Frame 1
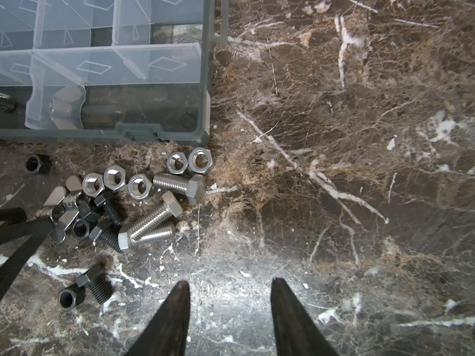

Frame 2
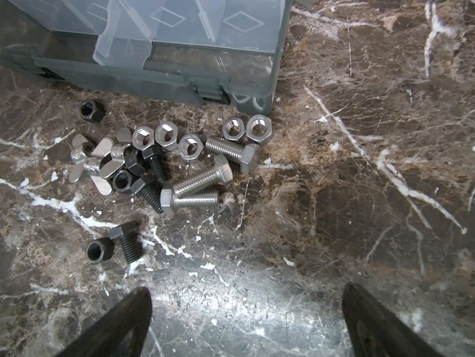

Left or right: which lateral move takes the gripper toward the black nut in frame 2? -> left
